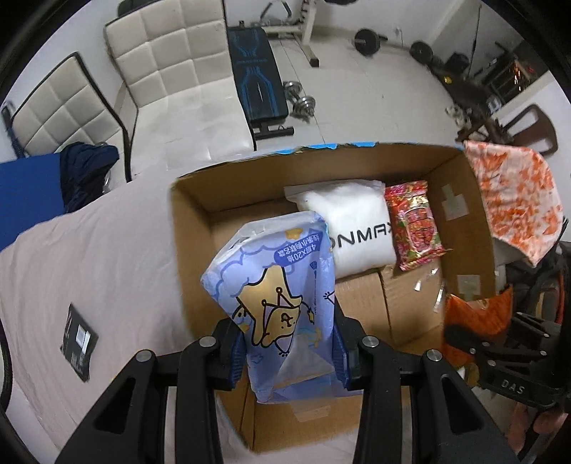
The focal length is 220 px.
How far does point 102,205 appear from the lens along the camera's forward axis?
240mm

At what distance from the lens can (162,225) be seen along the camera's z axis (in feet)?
0.81

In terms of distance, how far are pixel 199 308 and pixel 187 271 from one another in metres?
0.03

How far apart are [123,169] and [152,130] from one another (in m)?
0.17

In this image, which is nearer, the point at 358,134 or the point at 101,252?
the point at 101,252

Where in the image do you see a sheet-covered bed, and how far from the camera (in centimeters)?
[107, 270], 23.1 centimeters

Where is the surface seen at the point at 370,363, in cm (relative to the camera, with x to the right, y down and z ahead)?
(3.0, 4.4, 6.6)

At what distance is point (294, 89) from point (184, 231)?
1249 mm

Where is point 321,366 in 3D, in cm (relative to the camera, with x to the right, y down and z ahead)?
(1.7, 6.2, 9.6)

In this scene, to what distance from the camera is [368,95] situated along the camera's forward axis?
1213mm

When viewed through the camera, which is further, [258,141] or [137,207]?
[258,141]

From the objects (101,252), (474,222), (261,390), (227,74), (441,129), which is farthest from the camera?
(441,129)

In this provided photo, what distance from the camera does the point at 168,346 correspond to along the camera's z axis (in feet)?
0.75

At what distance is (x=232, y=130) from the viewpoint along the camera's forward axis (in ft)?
1.98

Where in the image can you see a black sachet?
(79, 337)

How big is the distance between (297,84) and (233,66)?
387mm

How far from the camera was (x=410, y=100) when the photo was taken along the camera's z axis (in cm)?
127.6

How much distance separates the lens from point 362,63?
1284 mm

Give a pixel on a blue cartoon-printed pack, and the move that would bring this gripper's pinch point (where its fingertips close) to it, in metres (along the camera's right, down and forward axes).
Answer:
[278,296], offset (-0.003, -0.010, -0.034)

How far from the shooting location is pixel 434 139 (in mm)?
1228
